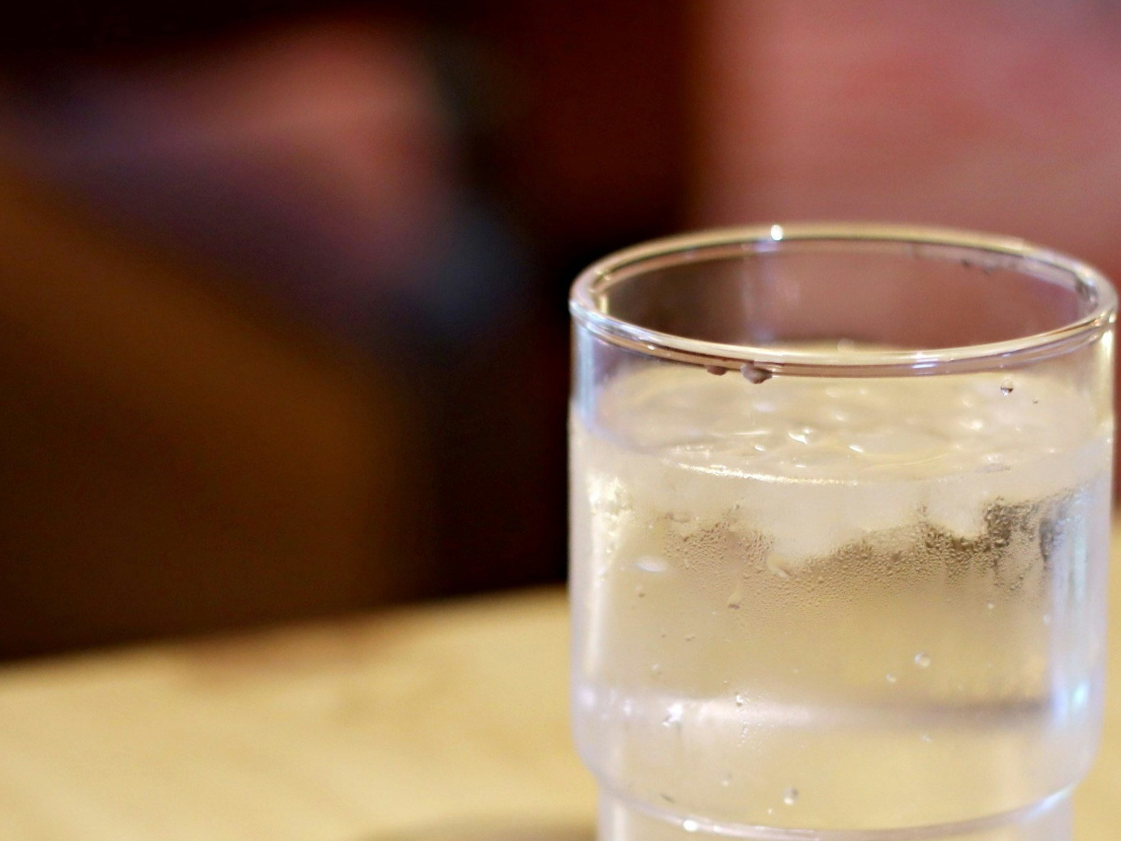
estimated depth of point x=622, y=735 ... 433 mm.
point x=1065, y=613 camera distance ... 425 mm.
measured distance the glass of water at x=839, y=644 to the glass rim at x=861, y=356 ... 36 mm.
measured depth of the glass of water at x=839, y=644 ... 415 mm.
